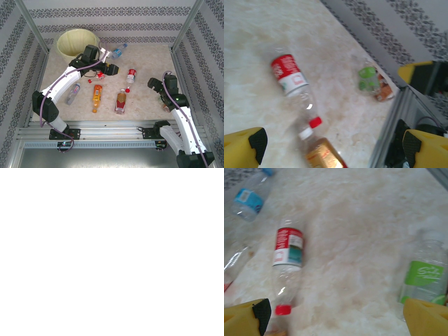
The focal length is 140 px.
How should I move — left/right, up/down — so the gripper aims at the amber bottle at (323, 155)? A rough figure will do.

0.02 m to the left / 0.19 m down.

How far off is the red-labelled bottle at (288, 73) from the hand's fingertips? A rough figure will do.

Around 0.26 m.

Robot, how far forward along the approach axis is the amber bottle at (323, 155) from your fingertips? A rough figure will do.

Around 0.12 m.

